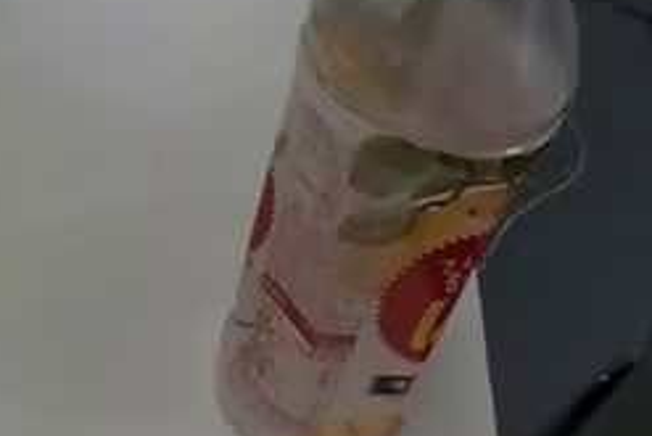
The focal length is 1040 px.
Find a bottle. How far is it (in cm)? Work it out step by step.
Position in the image: (428, 83)
Opposite edges: (295, 80), (545, 145)
Size in pixels = sqrt((545 - 295)^2 + (145 - 80)^2) = 258 px
Actual size ≈ 6.2 cm
Distance from the camera = focal length * actual size / size in pixels = 1040 * 6.2 / 258 = 25.0 cm
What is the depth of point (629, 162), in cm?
188.6
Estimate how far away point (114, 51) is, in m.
0.460
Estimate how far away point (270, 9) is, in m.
0.505
